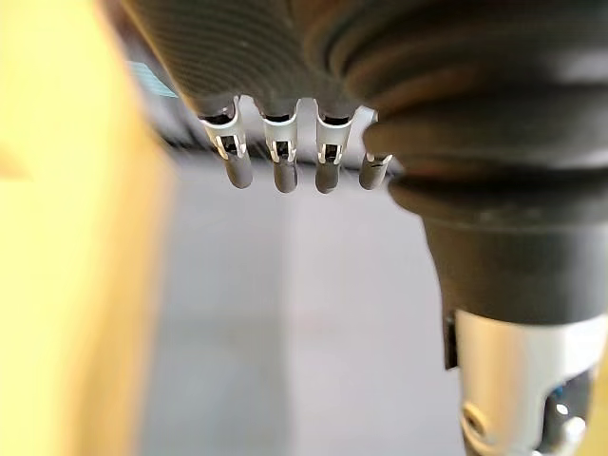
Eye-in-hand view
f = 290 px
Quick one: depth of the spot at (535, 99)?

~45 millimetres.

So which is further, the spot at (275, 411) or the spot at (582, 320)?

The spot at (275, 411).

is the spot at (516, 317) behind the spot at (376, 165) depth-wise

No.

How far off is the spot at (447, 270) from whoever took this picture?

~63 millimetres.

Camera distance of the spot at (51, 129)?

~226 millimetres.

